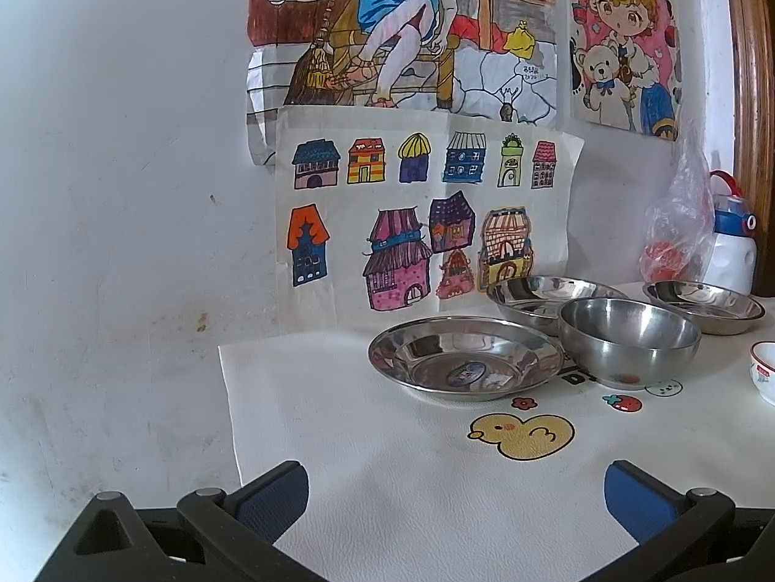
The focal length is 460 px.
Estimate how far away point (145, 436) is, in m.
0.41
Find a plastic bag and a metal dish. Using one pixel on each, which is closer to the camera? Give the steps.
Plastic bag: at (678, 220), depth ≈ 59.8 cm
Metal dish: at (463, 359), depth ≈ 39.6 cm
Comparison: 39.6 < 59.8
Closer: metal dish
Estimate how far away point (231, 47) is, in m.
0.32
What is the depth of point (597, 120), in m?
0.56
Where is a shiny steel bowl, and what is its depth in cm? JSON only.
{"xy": [705, 304], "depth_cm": 58.1}
